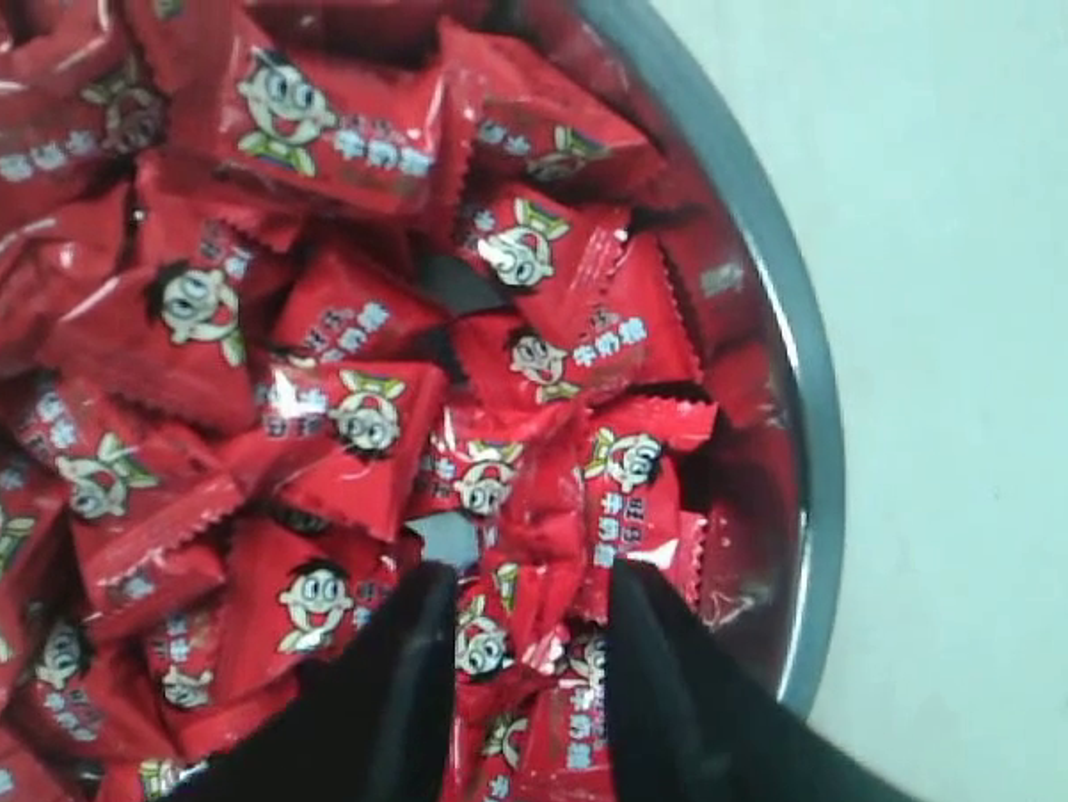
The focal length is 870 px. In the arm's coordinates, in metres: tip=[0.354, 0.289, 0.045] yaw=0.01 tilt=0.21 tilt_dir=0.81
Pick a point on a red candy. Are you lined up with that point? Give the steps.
Red candy: at (551, 253)
Where the gripper would land: (511, 547)
Gap right in the image ≈ 0.008 m
Gap up in the image ≈ 0.048 m
Image right, in the arm's axes = (cos(yaw), sin(yaw)) = (cos(0.01), sin(0.01)) = (1.000, 0.010)
Image up, in the arm's axes = (-sin(yaw), cos(yaw)) = (-0.010, 1.000)
Move = gap right * image right + gap up * image up = 0.008 * (1.000, 0.010) + 0.048 * (-0.010, 1.000) = (0.008, 0.048) m
New position = tip + move = (0.354, 0.289) + (0.008, 0.048) = (0.362, 0.337) m
Length of the move = sqrt(0.008^2 + 0.048^2) = 0.049 m
Lined up (within 0.02 m)? 0.049 >= 0.02, so no
